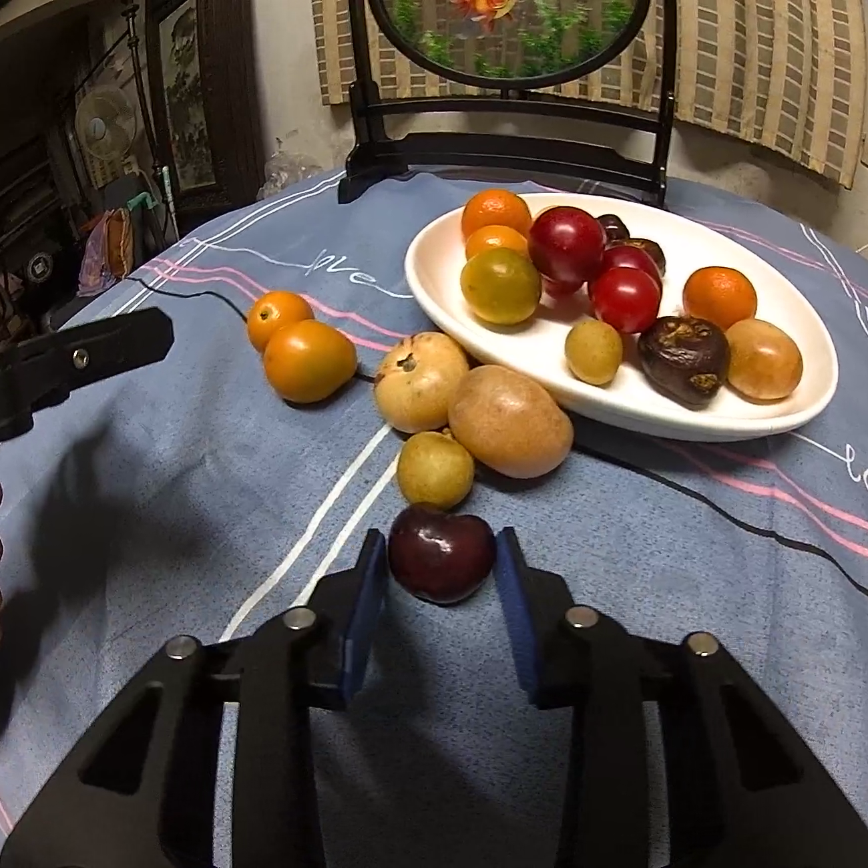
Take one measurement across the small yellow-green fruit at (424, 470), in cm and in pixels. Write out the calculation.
Physical size ~ 2.7 cm
Edges: (396, 468), (474, 474)
Apparent size = sqrt((474 - 396)**2 + (474 - 468)**2) = 78 px
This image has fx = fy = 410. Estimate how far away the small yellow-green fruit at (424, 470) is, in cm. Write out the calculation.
Distance = focal length * physical size / apparent size = 410 * 2.7 / 78 = 14.2 cm
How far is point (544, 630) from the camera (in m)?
0.074
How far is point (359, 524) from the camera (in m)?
0.144
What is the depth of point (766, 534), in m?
0.119
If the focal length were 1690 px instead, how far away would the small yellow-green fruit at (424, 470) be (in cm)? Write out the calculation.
Distance = focal length * physical size / apparent size = 1690 * 2.7 / 78 = 58.5 cm
